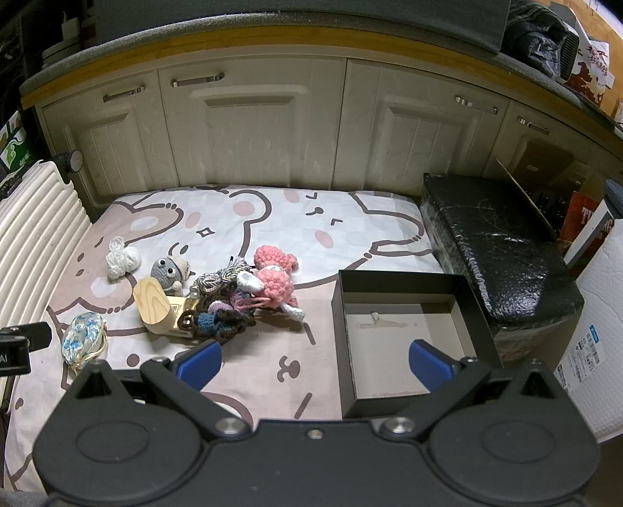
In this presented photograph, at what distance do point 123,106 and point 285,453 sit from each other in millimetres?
652

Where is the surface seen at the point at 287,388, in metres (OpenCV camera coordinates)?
(-0.036, 0.141, 0.323)

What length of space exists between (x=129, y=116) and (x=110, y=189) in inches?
8.53

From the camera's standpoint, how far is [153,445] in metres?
0.043

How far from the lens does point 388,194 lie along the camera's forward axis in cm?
61.4

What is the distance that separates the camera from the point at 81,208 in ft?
1.578

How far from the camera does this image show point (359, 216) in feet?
1.836

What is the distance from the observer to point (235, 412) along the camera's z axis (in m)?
0.294

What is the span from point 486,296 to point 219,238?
44.8 centimetres

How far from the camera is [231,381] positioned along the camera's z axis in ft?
1.056

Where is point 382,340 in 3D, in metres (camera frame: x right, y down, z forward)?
(0.089, 0.096, 0.382)

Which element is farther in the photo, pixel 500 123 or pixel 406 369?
pixel 500 123

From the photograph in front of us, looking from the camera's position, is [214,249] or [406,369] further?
[214,249]

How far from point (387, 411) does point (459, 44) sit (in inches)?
21.75

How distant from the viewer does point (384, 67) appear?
0.407 meters

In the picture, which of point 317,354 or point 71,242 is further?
point 71,242

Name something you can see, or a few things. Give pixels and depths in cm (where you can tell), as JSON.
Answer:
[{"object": "white package", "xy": [600, 324]}, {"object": "pouch", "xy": [84, 337], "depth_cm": 29.7}, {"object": "black wrapped block", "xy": [495, 250], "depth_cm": 41.2}]

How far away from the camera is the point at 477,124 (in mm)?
478
